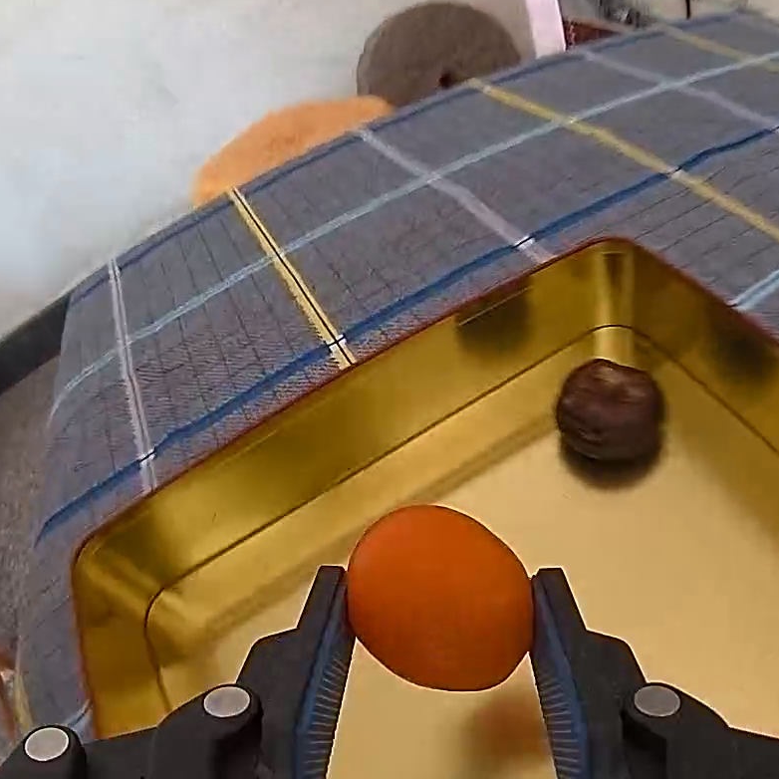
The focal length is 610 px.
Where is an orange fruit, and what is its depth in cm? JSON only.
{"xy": [440, 598], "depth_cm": 10.9}
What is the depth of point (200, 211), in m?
0.423
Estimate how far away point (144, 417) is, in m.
0.292
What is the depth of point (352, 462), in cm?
23.2
